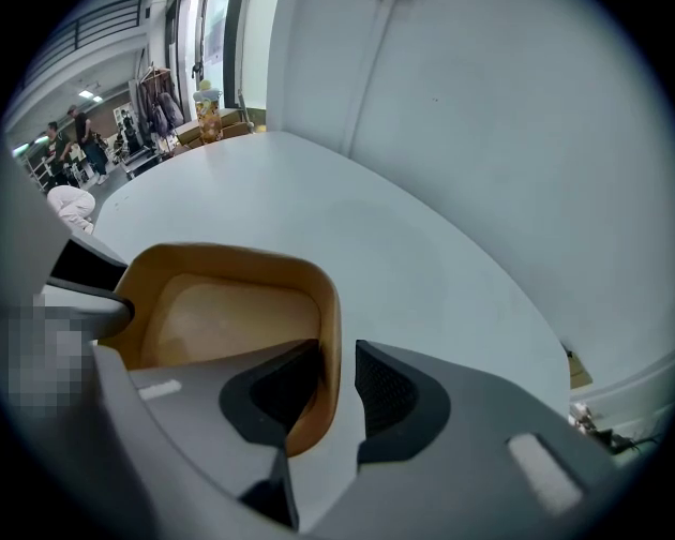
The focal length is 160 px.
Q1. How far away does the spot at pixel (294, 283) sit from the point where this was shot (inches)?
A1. The spot at pixel (294, 283) sits about 4.9 in away.

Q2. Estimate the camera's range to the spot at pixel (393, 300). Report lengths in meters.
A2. 0.177 m, roughly.

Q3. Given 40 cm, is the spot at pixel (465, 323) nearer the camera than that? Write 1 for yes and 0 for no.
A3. 1

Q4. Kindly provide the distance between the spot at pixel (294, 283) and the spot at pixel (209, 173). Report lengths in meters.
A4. The distance is about 0.336 m.

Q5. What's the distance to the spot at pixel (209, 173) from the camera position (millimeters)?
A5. The depth is 251 mm.

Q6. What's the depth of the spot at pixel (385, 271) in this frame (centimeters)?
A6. That's 19.6 cm.

